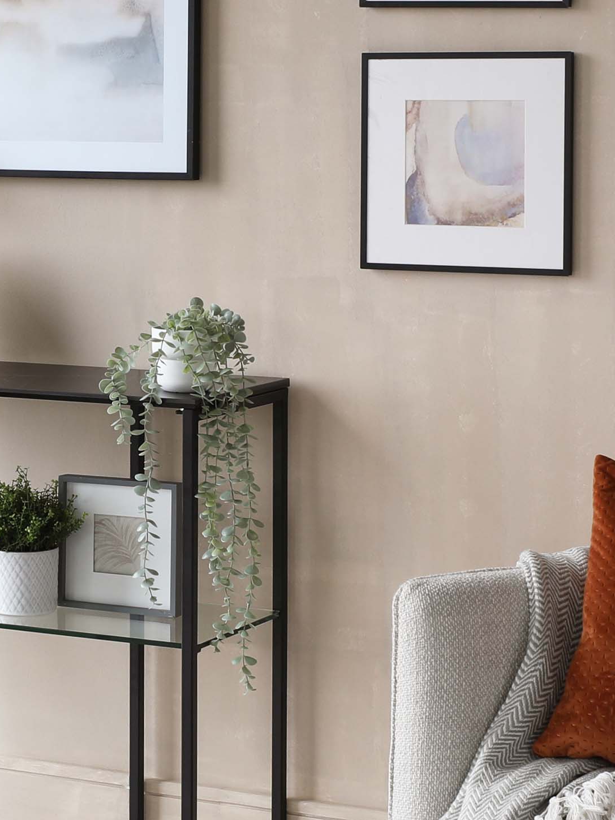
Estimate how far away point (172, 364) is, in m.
4.699
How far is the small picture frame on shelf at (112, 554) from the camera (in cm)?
504.4
